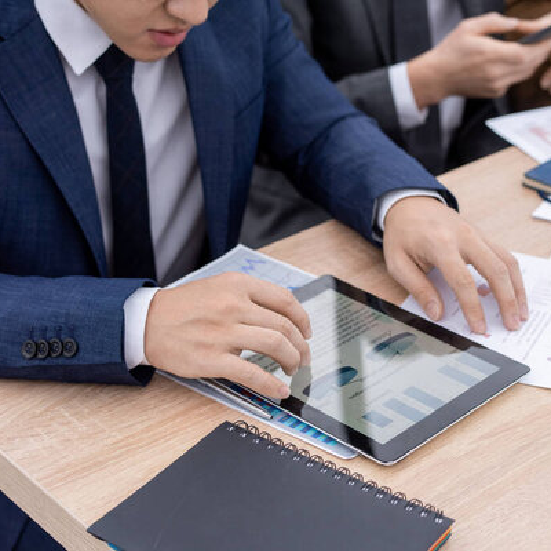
[request] The gray notebook cover is how far from the camera?
[1] 0.821 m
[2] 0.464 m
[reply] 1
[request] How big is the gray notebook cover along its longest side?
[1] 0.221 m
[2] 0.357 m
[reply] 1
[request] Say the depth of the white shirt cuff @ (137,325).
[1] 0.935 m
[2] 0.590 m
[reply] 1
[request] What depth would a depth sensor at the camera report for the tablet computer?
[1] 0.619 m
[2] 2.113 m
[3] 0.932 m
[4] 1.403 m
[reply] 3
